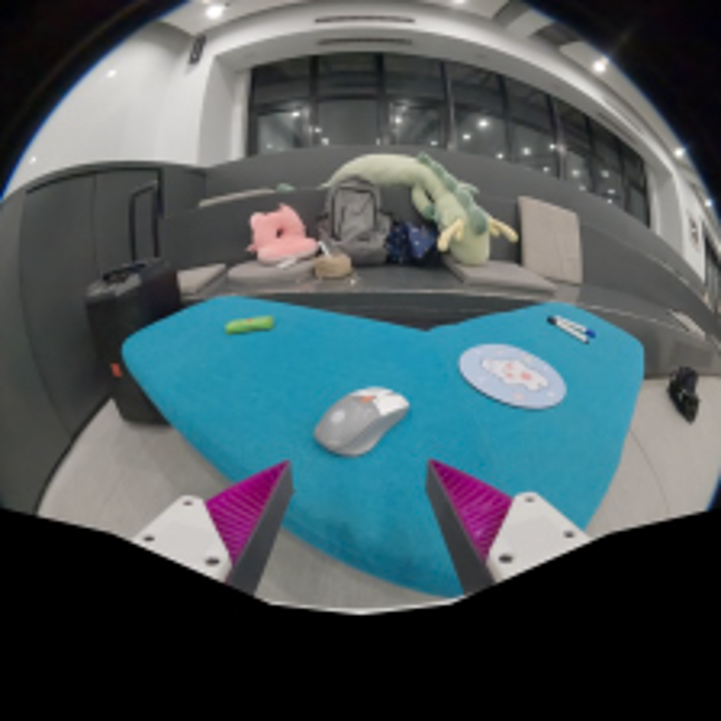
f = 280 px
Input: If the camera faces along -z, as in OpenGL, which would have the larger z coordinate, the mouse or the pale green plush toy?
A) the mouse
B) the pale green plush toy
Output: A
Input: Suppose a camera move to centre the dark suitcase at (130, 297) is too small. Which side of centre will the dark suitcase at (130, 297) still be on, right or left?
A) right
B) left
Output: B
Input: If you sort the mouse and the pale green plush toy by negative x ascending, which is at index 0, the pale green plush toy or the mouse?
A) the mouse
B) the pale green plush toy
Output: B
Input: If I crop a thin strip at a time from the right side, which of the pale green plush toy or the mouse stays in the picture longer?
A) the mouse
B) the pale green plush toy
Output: A
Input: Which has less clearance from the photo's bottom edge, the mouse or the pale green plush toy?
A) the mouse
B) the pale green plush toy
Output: A
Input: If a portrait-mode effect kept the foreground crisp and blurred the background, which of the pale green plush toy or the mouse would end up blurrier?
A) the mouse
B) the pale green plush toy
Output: B
